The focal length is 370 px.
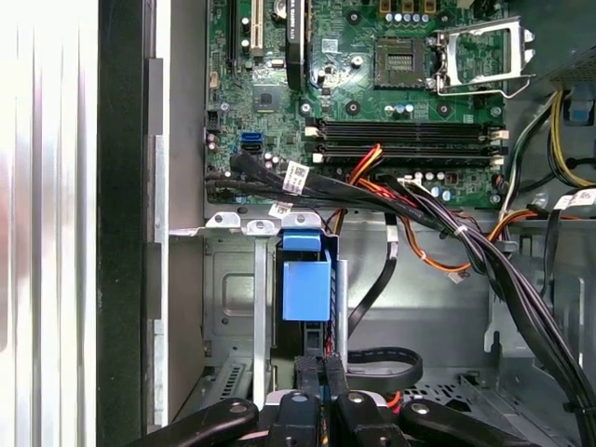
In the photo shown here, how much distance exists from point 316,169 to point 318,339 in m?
0.16

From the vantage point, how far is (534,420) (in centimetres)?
25.4

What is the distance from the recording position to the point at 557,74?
261 mm

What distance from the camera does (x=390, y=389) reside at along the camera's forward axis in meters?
0.17

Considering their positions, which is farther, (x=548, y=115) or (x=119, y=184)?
(x=548, y=115)

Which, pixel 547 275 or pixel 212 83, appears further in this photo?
pixel 212 83

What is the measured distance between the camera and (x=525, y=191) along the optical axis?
309mm

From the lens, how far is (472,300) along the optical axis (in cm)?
32.1

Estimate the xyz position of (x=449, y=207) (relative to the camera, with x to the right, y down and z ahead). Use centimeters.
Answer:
(12.7, -1.7, 30.4)

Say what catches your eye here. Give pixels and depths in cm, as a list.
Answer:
- disk (305, 290): 16.3 cm

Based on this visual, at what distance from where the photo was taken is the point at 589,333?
208 millimetres

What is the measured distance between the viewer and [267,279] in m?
0.17

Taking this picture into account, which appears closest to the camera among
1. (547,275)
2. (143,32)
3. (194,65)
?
(143,32)

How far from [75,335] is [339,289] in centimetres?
26.9

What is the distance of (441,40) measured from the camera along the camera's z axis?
29.8 cm

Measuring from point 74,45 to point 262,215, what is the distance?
0.22m

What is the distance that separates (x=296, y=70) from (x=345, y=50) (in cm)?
7.9

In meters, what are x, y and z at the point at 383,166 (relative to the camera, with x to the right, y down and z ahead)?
(0.070, -0.049, 0.297)
